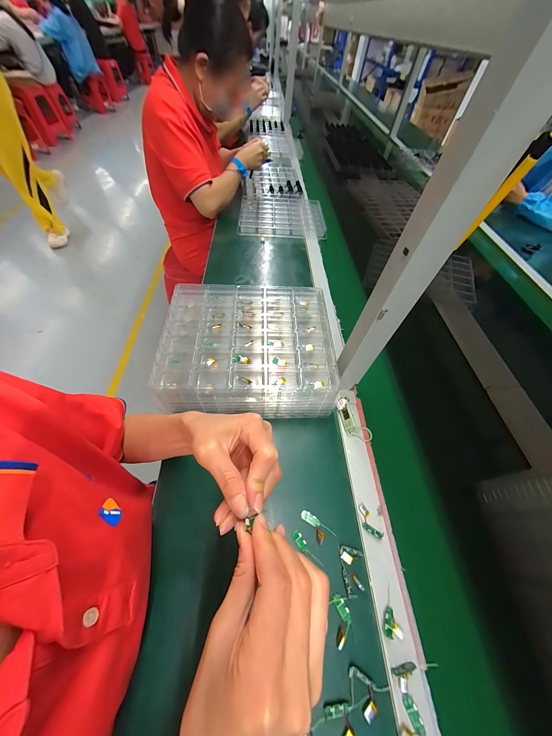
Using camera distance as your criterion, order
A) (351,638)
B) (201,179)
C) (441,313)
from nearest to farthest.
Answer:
(351,638), (441,313), (201,179)

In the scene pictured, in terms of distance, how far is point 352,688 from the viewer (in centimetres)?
26.5

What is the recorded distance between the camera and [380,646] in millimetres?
287

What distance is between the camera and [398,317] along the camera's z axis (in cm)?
32.5

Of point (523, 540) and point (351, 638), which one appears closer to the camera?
point (351, 638)

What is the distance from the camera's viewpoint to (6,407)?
0.676 ft

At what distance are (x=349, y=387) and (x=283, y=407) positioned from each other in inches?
5.75

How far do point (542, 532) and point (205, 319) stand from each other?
1.920ft

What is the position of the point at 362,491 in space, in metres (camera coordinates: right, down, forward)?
(0.137, 0.195, 0.384)

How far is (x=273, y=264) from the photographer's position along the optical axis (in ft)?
2.31

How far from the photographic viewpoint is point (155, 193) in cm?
85.7

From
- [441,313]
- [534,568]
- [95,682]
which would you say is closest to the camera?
[95,682]

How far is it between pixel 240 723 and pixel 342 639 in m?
0.25

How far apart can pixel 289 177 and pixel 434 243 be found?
1000mm

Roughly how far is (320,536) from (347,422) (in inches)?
7.15

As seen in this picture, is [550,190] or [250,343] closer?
[250,343]

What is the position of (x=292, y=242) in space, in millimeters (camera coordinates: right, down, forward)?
(52, -405, 785)

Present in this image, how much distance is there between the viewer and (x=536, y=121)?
0.17m

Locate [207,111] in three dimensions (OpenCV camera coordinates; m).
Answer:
(-0.215, -0.800, 0.759)

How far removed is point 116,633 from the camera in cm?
21.8

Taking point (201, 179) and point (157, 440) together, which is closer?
point (157, 440)

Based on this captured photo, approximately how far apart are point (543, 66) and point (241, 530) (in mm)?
358

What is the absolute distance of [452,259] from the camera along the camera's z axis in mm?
732
